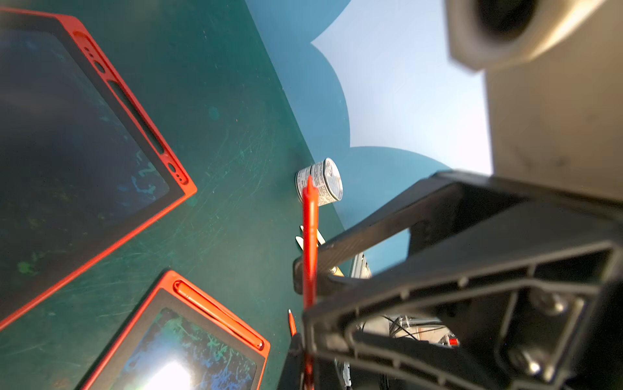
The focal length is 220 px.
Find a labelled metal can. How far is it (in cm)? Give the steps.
Location: (323, 171)
Endpoints: (313, 164), (324, 204)
Span in pixels = √((324 - 313)² + (204 - 164)²) = 41 px
True span ≈ 6.7 cm
Distance from the camera = focal length × true span / span in pixels = 220 × 6.7 / 41 = 36.0 cm
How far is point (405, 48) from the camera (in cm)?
39.7
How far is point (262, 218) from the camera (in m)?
0.288
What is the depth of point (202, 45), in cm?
26.7
